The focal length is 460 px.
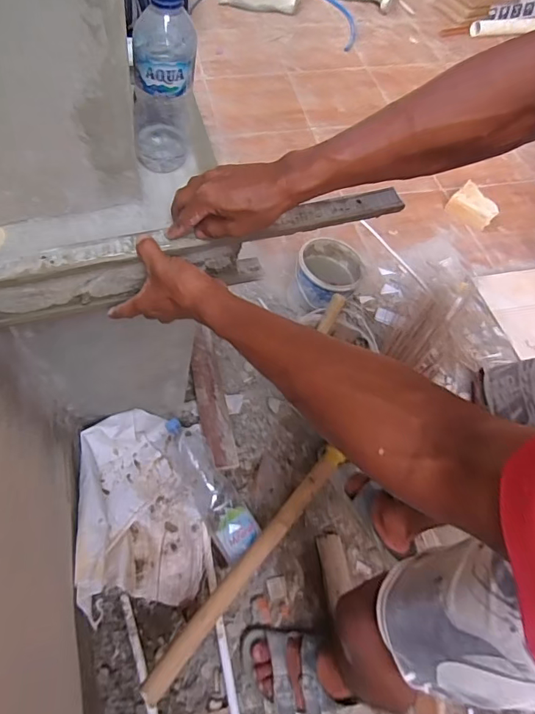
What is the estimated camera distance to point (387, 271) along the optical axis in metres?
1.50

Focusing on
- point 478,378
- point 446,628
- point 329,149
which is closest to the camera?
point 329,149

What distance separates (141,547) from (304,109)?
1598 mm

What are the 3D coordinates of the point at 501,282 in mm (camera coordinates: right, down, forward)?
(674, -267, 1487)

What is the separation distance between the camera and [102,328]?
2.152 ft

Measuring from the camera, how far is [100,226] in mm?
486

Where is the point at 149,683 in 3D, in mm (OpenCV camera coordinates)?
(-199, 465, 834)

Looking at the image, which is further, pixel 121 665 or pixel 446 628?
pixel 121 665

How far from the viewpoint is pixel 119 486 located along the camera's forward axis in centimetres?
105.0

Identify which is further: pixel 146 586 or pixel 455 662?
pixel 146 586

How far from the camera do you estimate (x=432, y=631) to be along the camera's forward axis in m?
0.57

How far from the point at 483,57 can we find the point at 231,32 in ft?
6.53

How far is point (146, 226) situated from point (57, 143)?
13.9 centimetres

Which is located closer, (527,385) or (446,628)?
(446,628)

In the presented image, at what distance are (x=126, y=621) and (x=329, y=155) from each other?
0.92 metres

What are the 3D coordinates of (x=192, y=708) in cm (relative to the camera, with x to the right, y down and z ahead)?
(-15.3, 56.6, 96.9)

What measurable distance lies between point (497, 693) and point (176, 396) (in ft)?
2.15

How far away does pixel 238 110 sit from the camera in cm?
166.8

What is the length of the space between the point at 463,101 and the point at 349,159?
3.78 inches

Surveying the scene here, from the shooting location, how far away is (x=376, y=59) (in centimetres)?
186.6

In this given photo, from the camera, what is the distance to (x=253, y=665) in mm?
1002

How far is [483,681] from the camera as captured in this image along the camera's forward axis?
0.54 meters

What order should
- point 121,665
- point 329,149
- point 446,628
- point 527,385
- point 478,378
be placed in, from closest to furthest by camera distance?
point 329,149 < point 446,628 < point 527,385 < point 121,665 < point 478,378
